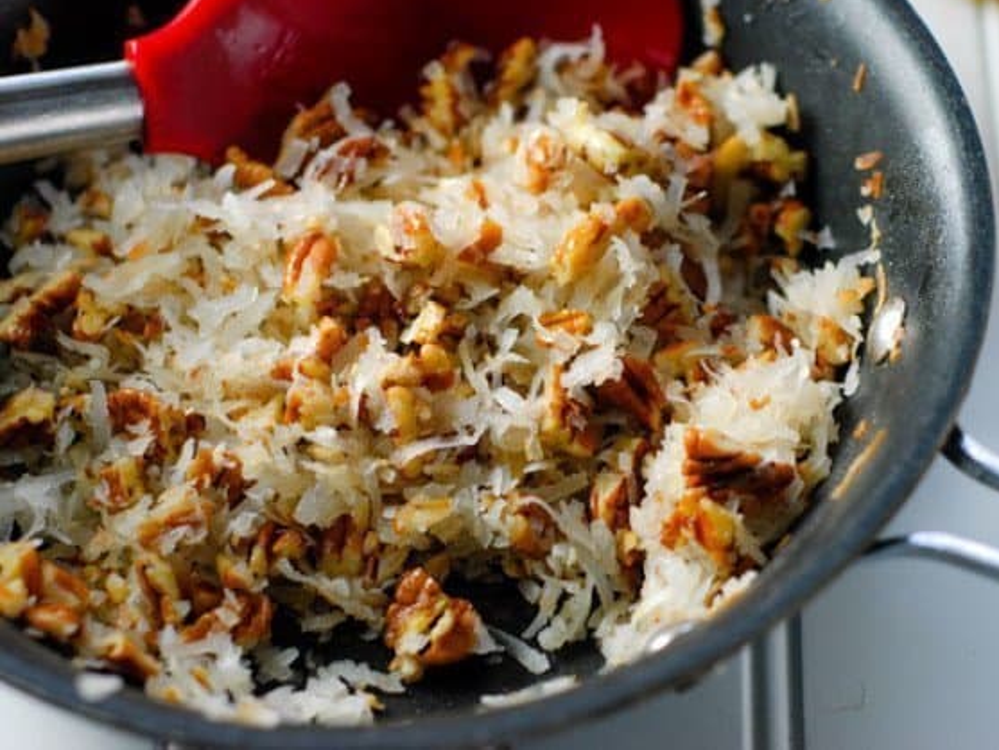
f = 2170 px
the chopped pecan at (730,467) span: 2 cm.
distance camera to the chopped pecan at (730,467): 36 cm.
